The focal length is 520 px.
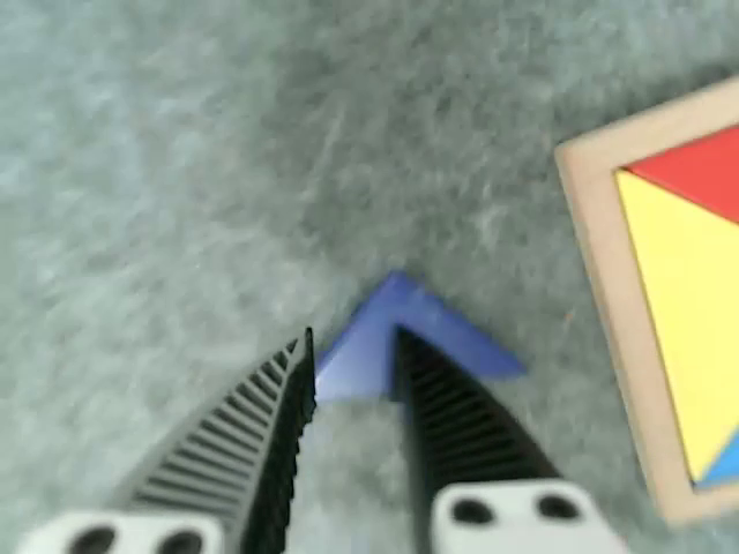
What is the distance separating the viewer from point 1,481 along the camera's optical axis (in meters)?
0.17

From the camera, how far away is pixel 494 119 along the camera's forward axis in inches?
5.44

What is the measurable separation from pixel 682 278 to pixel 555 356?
40mm

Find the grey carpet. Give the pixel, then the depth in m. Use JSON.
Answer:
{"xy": [174, 173], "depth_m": 0.146}

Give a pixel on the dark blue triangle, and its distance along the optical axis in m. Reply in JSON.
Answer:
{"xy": [398, 305], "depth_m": 0.145}

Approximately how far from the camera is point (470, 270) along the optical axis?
149mm

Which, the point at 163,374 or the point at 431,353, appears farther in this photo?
the point at 163,374

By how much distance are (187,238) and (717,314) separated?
0.487 ft

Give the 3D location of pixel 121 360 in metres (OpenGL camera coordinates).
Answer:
(-0.076, -0.025, -0.161)

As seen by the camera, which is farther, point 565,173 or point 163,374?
point 163,374

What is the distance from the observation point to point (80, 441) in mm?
168

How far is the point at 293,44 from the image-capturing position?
0.448ft

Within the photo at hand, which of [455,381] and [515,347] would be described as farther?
[515,347]

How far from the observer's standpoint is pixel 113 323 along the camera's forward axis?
0.518 feet

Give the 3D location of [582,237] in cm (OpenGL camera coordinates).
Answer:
(5.8, 1.1, -14.1)

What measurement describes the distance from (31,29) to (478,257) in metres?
0.14

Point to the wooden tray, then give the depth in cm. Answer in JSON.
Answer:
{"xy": [589, 231], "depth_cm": 13.6}

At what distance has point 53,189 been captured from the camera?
0.485 ft

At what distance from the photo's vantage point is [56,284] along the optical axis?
0.508ft

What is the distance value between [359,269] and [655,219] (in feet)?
0.26
